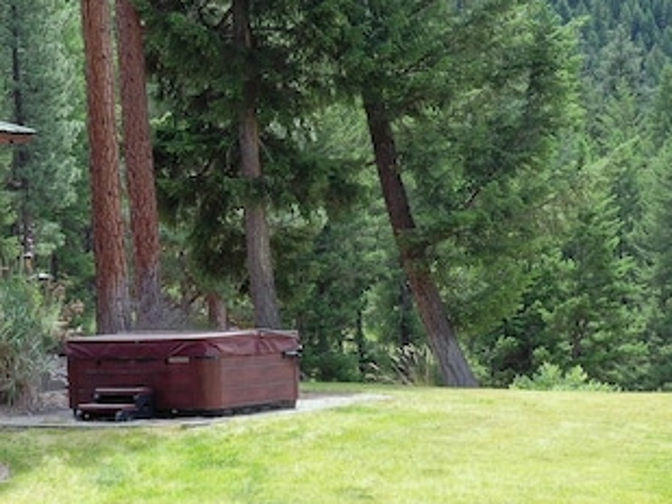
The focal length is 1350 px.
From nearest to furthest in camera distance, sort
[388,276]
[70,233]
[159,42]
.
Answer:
[159,42] < [388,276] < [70,233]

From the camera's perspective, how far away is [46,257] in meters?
40.9

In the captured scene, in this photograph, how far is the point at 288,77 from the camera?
18389 mm

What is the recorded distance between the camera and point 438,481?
9390mm

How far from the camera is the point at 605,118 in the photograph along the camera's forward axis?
6730cm

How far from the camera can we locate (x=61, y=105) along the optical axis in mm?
36732

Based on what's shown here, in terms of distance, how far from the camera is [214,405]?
12.5 m

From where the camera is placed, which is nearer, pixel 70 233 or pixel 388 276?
pixel 388 276

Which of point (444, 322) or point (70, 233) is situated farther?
point (70, 233)

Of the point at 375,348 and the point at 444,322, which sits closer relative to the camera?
the point at 444,322

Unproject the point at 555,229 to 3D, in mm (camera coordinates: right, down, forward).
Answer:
(3240, -337, 19837)

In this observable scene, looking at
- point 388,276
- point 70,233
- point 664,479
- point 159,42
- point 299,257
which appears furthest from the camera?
point 70,233

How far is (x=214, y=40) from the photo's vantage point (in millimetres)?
17543

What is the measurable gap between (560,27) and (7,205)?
733 inches

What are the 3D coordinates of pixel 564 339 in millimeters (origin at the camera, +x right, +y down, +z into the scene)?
(6362, 2453, 37477)

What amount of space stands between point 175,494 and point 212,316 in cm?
1605

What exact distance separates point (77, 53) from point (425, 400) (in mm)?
34859

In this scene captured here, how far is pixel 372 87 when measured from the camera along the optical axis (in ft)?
61.9

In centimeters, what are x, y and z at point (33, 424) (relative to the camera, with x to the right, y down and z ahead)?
(-272, 156, 1220)

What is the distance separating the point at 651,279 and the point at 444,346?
1135 inches

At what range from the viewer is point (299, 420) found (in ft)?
40.1

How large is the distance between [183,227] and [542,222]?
212 inches

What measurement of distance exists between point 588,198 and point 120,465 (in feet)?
38.2
